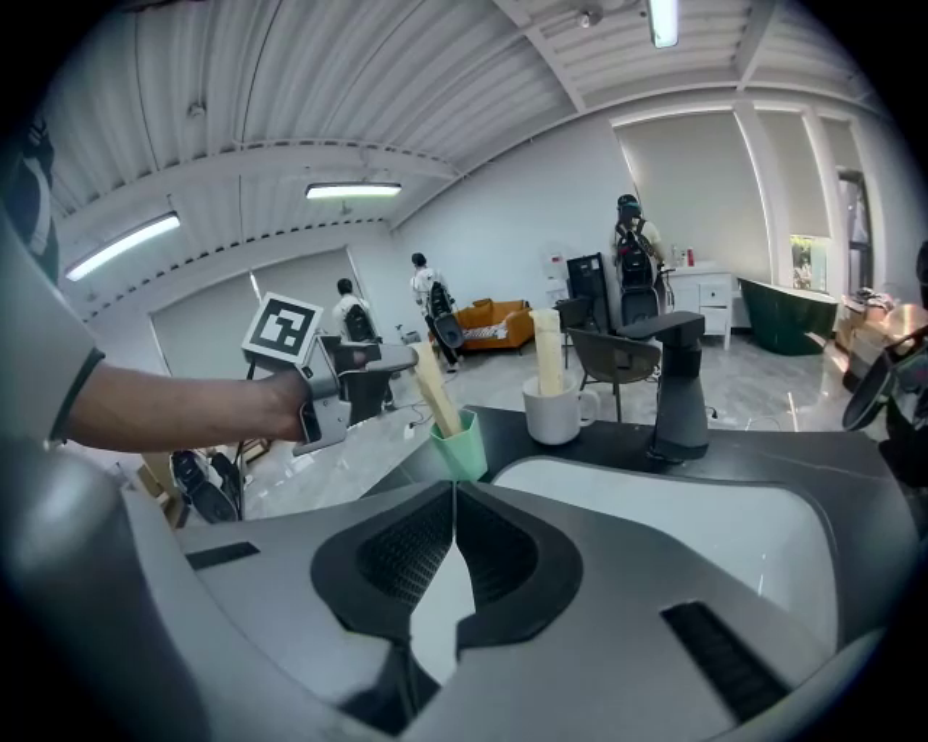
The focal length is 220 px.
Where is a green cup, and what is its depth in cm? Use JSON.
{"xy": [461, 452], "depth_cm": 27.7}
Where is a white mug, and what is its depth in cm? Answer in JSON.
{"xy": [556, 418], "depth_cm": 29.7}
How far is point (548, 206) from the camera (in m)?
2.228
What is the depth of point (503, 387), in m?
2.162
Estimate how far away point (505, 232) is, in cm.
270.5
